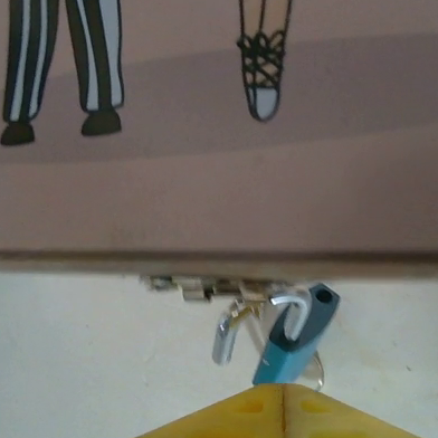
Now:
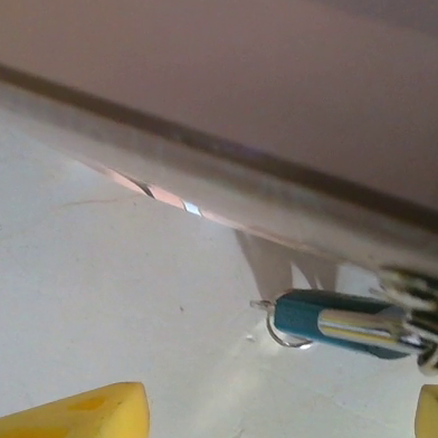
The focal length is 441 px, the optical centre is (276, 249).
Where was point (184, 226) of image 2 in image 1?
hidden
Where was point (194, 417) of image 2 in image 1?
[122, 342]
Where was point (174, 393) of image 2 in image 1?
[107, 326]
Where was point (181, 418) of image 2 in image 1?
[113, 344]
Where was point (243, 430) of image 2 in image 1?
[155, 349]
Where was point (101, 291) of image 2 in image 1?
hidden
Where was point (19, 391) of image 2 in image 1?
[3, 335]
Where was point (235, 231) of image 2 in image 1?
hidden
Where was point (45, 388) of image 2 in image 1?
[20, 331]
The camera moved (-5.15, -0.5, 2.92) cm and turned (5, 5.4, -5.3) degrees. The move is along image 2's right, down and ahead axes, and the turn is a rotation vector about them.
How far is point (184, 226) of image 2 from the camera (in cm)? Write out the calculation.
In image 1: hidden, so can't triangulate
Depth by eye ≈ 12.6 cm
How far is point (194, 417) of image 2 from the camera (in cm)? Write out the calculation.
In image 1: (122, 342)
Lens distortion: small
Without the rotation = (122, 342) rotated by (-5, -5.4, 5.3) degrees = (59, 370)
Parallax in x = 59 − 194 = -135 px
Pixels from centre = 59 − 276 = -217 px
Depth = (focal length × move right − pixels from centre × move ahead) ÷ parallax = (441 × (-5.15) − (-217) × 2.92) ÷ (-135) = (-2271.15 − (-633.64)) ÷ (-135) = -1637.51 ÷ (-135) = 12.1 cm
